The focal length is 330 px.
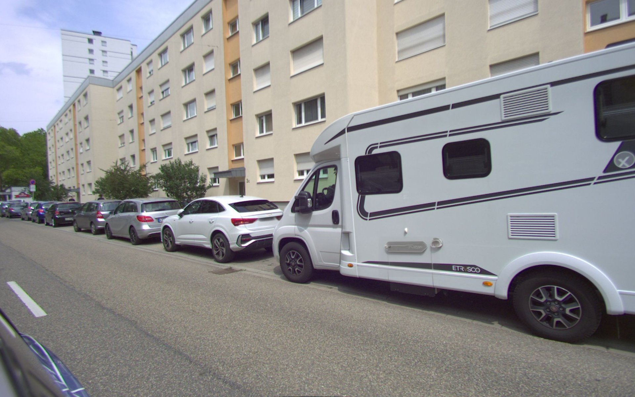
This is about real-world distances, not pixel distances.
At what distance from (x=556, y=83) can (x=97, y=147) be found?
47144mm

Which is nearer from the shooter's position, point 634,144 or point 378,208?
point 634,144

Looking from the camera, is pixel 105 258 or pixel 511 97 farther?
pixel 105 258

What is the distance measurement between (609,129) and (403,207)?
2132 mm

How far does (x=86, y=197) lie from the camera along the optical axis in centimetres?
4347

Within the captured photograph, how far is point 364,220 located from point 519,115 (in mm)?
2212

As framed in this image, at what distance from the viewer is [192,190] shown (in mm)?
23417

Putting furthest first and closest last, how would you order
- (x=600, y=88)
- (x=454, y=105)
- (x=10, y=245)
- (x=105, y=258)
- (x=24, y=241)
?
(x=24, y=241) → (x=10, y=245) → (x=105, y=258) → (x=454, y=105) → (x=600, y=88)

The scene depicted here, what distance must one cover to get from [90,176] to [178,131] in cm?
2080

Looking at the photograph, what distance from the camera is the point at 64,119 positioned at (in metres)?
53.2

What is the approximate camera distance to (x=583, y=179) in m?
3.09

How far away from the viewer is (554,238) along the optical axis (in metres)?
3.26

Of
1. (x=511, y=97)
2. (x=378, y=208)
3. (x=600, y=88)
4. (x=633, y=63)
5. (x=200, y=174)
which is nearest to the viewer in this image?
(x=633, y=63)

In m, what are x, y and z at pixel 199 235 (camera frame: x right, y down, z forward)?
(-2.90, 0.95, 8.44)

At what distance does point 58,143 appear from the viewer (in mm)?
58191

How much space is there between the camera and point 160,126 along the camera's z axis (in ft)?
103

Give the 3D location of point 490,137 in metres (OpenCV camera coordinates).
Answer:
(1.89, -0.62, 3.51)

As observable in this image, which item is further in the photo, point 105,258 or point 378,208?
point 105,258

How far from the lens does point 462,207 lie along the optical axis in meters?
3.84

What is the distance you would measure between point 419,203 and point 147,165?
3545 centimetres

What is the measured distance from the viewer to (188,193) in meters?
23.5

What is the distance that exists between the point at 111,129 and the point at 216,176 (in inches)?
1097

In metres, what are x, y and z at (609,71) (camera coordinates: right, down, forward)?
(2.62, -1.08, 2.91)
